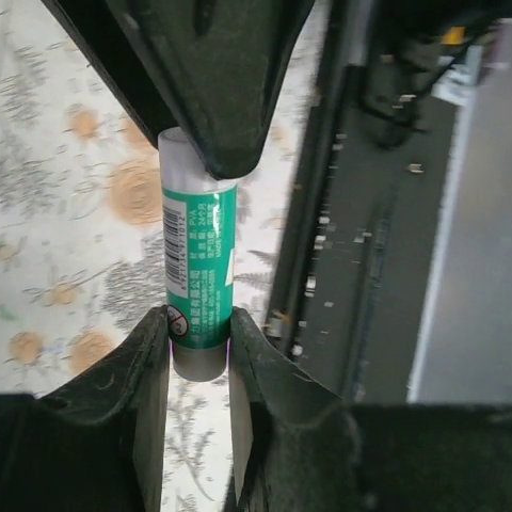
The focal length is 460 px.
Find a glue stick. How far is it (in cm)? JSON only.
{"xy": [198, 196], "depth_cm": 11.0}
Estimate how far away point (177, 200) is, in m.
0.112
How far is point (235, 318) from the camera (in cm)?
13.2
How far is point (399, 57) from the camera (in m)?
0.357
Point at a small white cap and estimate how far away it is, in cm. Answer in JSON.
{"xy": [198, 363], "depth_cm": 13.5}
